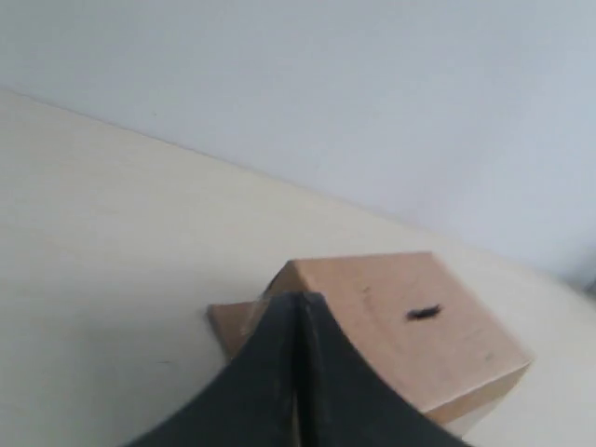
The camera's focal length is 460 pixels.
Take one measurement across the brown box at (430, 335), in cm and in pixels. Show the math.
Actual size ≈ 17.5 cm
Edge pixels: (327, 258), (506, 392)
Size in the image = √((506 - 327)² + (392 - 258)²) = 224 px
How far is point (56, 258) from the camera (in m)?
0.385
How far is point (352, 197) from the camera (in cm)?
75.7
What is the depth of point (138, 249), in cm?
43.8
